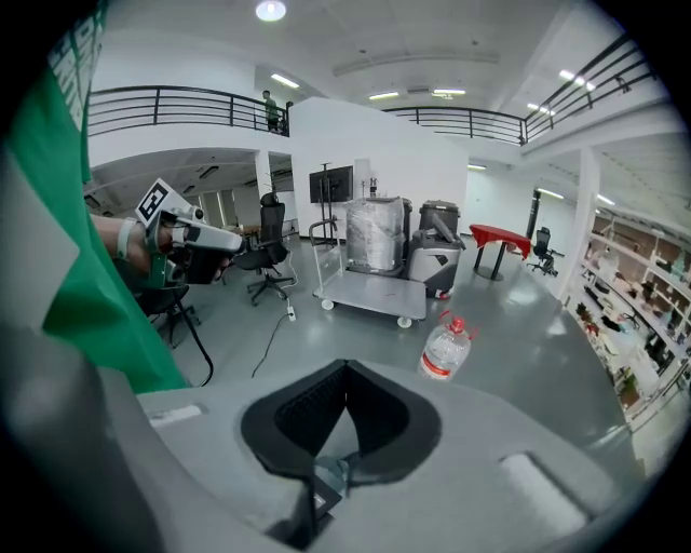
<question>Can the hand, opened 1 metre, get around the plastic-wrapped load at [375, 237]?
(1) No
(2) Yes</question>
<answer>2</answer>
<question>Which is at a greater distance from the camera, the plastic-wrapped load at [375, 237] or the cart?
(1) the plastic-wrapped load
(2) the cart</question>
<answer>1</answer>
